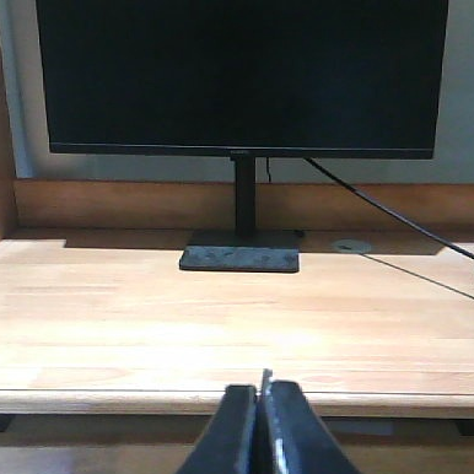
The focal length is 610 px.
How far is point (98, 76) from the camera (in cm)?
82.1
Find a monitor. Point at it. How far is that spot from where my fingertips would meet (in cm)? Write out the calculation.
Where the fingertips would meet: pixel (262, 426), depth: about 12.0 cm
Monitor: pixel (240, 74), depth: about 81.8 cm
Forward = object depth - fingertip depth = 81.8 - 12.0 = 69.8 cm
Right of the fingertips: about -3.0 cm
Down from the fingertips: about -29.8 cm
Straight-line distance = sqrt(forward^2 + right^2 + down^2) = sqrt(69.8^2 + (-3.0)^2 + (-29.8)^2) = 76.0 cm
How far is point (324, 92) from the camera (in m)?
0.823
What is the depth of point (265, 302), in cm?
75.8
